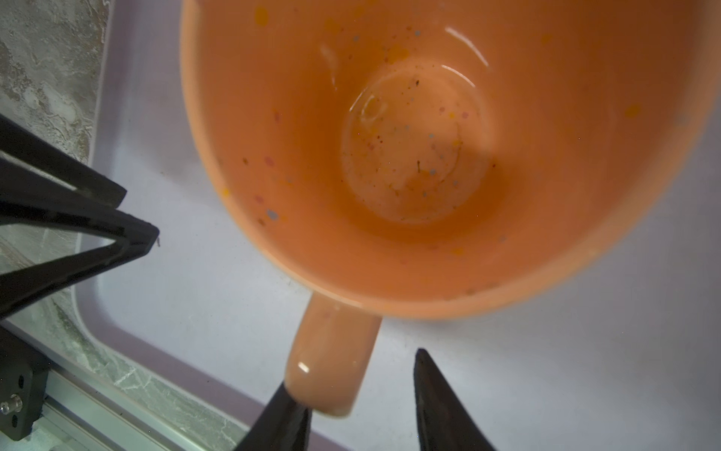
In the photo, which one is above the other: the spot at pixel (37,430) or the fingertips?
The fingertips.
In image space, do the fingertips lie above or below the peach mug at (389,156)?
Below.
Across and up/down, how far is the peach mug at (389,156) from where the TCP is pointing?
1.6 centimeters right; 5.6 centimeters up.
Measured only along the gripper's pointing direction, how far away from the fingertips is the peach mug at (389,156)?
6.6 centimeters.
